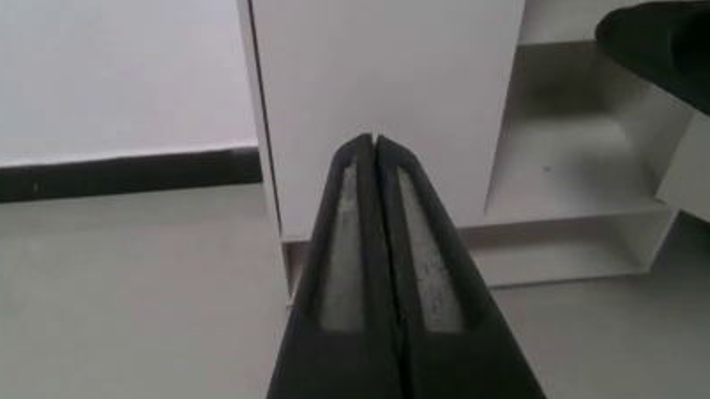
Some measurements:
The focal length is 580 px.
The distance between the lens and the closed door located at [380, 15] is 41.7cm.
Measured from the camera, the farther of the surface at [421, 66] and the surface at [4, 110] is the surface at [4, 110].
In camera coordinates, the surface at [15, 124] has a depth of 67.8cm.
From where the picture was taken, the surface at [133, 295] is about 66.1cm away.
The depth of the surface at [27, 391] is 58.2cm.
